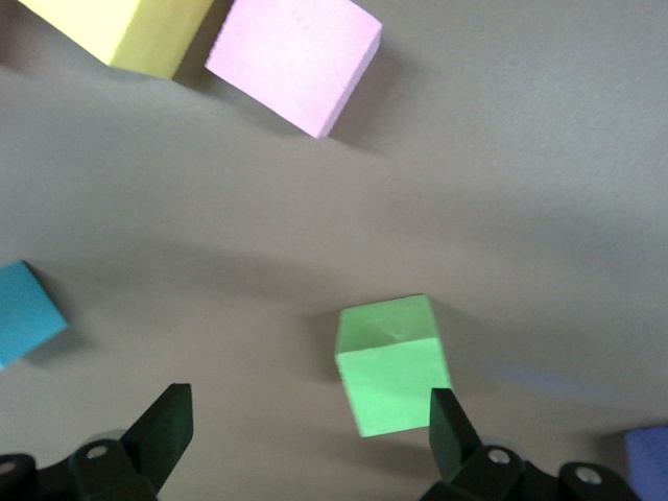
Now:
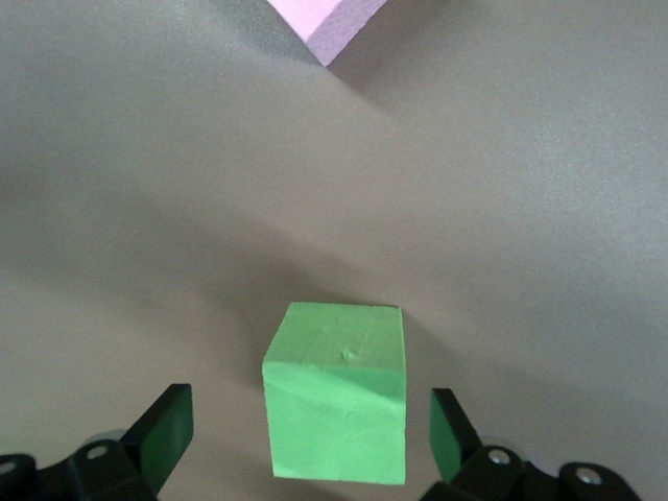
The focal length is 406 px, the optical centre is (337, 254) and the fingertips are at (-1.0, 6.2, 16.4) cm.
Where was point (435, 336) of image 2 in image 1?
[458, 308]
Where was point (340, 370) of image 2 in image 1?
[390, 347]
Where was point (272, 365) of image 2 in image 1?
[342, 355]
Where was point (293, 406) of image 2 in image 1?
[364, 381]
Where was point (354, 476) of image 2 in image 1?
[420, 422]
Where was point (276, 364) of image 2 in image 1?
[344, 354]
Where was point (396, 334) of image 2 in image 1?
[426, 313]
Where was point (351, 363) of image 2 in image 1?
[398, 341]
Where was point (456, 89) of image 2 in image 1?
[425, 126]
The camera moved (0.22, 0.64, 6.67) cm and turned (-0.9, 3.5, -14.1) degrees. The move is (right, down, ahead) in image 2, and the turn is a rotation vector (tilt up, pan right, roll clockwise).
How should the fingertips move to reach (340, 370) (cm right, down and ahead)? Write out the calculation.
Match in image 1: (390, 347)
Lens distortion: small
With the camera's turn undone = (390, 347) rotated by (0.9, -3.5, 14.1) degrees = (342, 347)
Parallax in y = 347 - 370 = -23 px
Pixels from centre = 347 - 254 = 93 px
Depth = (focal length * move down - pixels from centre * move ahead) / parallax = (406 * 0.64 - 93 * 6.67) / (-23) = (259.84 - 620.31) / (-23) = -360.47 / (-23) = 15.7 cm
Right of the camera = (x - centre x) * depth / focal length = (340 - 337) * 15.7 / 406 = 0.1 cm
Down from the camera = (y - centre y) * depth / focal length = (370 - 254) * 15.7 / 406 = 4.5 cm
Offset = (right, down, depth) - fingertips = (0.1, 4.5, 15.7) - (-1.0, 6.2, 16.4) = (1.1, -1.7, -0.7) cm
Would the fingertips close on that exact spot? maybe
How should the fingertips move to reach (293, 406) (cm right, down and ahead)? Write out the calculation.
Match in image 1: (364, 381)
Lens distortion: small
With the camera's turn undone = (364, 381) rotated by (0.9, -3.5, 14.1) degrees = (309, 374)
Parallax in y = 374 - 406 = -32 px
Pixels from centre = 374 - 254 = 120 px
Depth = (focal length * move down - pixels from centre * move ahead) / parallax = (406 * 0.64 - 120 * 6.67) / (-32) = (259.84 - 800.4) / (-32) = -540.56 / (-32) = 16.9 cm
Right of the camera = (x - centre x) * depth / focal length = (293 - 337) * 16.9 / 406 = -1.8 cm
Down from the camera = (y - centre y) * depth / focal length = (406 - 254) * 16.9 / 406 = 6.3 cm
Offset = (right, down, depth) - fingertips = (-1.8, 6.3, 16.9) - (-1.0, 6.2, 16.4) = (-0.8, 0.1, 0.5) cm
Would the fingertips close on that exact spot? yes
